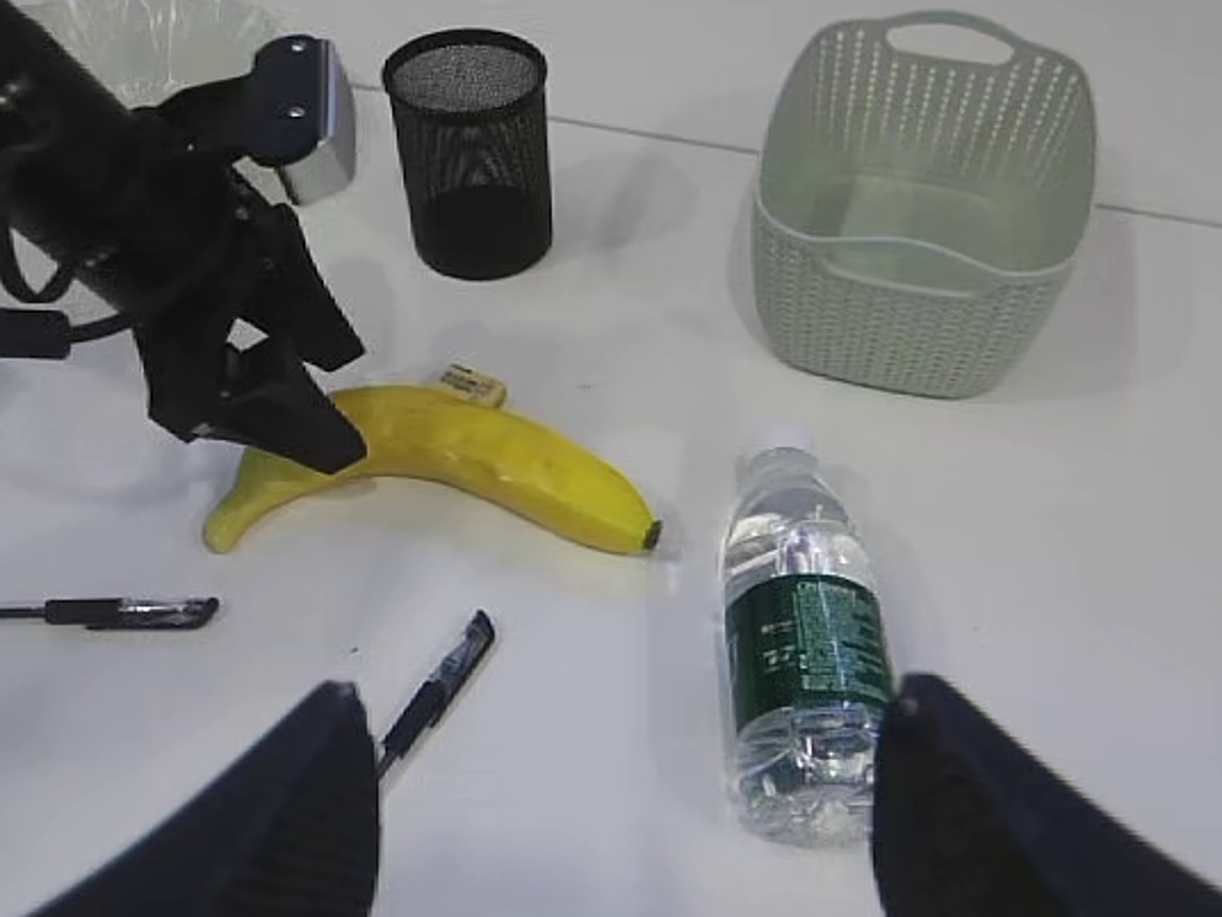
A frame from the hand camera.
Of the two, the curved yellow banana and the basket, which one is farther back?
Answer: the basket
What width must the gripper clear to close on the bottle?
Answer: 2.2 in
Along its longest axis, how long is the bottle?
Answer: 6.4 in
What's the straight distance from the basket near (924, 204) over to the bottle near (801, 619)?
Answer: 13.8 in
